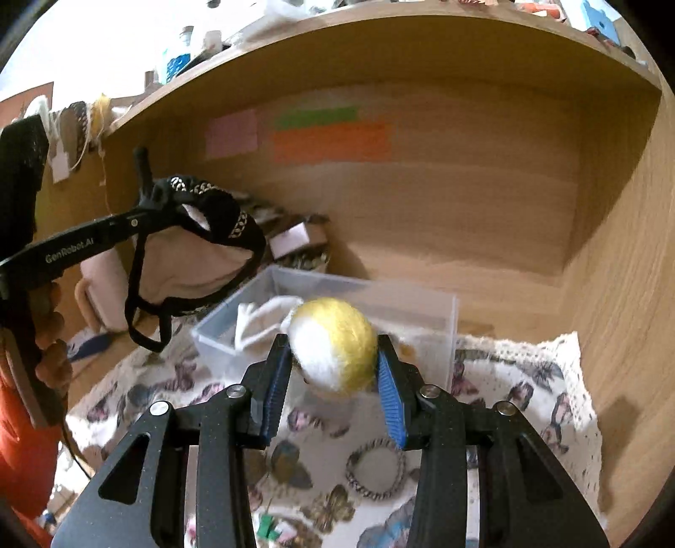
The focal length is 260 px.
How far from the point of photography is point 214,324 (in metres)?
0.271

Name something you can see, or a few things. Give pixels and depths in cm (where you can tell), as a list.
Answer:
- butterfly cloth (527, 388): 21.0 cm
- clear plastic box (422, 304)
- yellow-and-white felt ball (336, 344): 11.0 cm
- patterned hair tie (376, 468)

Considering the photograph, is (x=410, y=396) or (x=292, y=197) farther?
(x=292, y=197)

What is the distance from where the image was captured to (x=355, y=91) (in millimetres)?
318

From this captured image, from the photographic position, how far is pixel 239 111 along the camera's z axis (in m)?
0.396

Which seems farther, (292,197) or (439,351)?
(292,197)

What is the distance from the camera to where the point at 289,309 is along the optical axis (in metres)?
0.270

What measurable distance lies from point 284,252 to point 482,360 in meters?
0.327

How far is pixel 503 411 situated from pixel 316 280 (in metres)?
0.289

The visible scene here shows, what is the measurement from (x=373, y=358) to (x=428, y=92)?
0.366 m

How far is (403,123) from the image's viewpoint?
32.1 centimetres

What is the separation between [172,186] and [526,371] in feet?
1.286

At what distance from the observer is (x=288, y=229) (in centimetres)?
40.3

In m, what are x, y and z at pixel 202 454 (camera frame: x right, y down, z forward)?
(-0.032, 0.044, 0.049)

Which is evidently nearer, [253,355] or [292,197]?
[253,355]

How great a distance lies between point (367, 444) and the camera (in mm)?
202

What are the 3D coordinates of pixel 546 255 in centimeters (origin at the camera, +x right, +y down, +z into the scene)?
(35.1, -3.8, 31.3)

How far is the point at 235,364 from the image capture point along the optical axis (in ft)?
0.780
